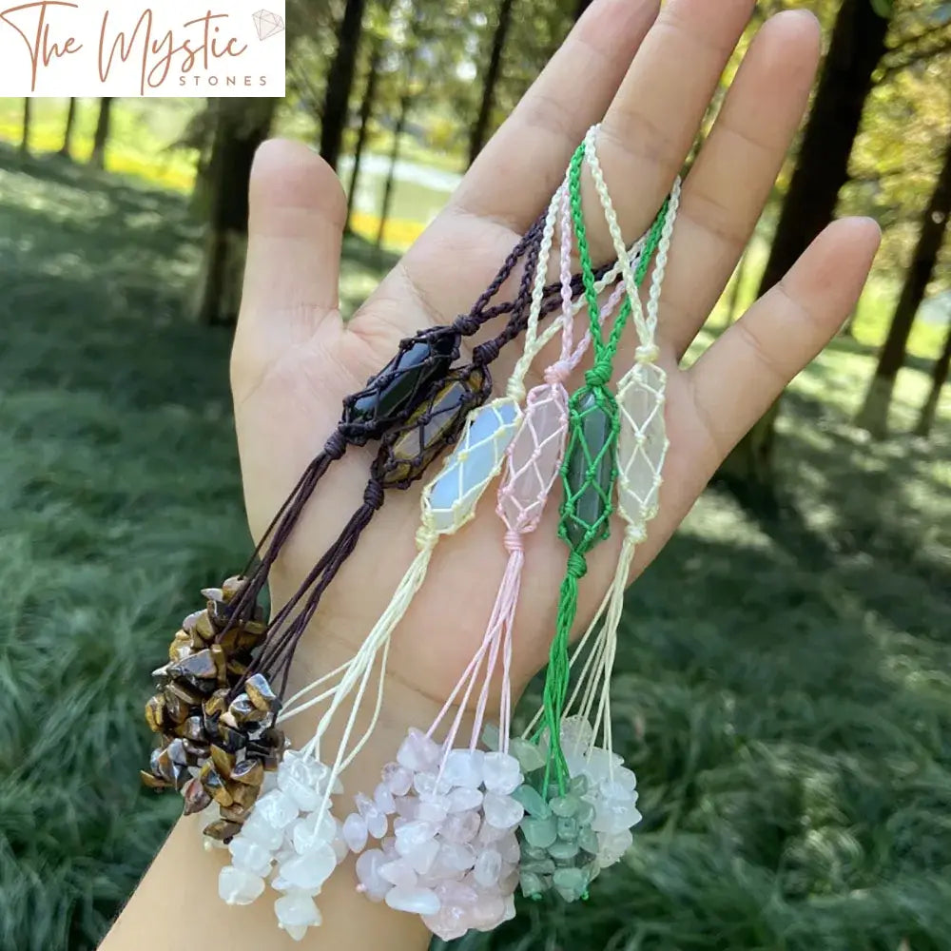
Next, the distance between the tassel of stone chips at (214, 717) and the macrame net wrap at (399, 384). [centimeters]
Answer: Approx. 7.6 cm
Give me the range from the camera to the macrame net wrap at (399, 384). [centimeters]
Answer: Approx. 28.5 cm
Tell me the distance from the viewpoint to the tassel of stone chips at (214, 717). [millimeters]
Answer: Approx. 275 mm
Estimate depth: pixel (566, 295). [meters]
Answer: Approx. 0.299 m
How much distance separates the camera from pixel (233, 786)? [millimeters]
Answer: Approx. 269 mm
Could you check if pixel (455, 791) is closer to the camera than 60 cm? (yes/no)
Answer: Yes
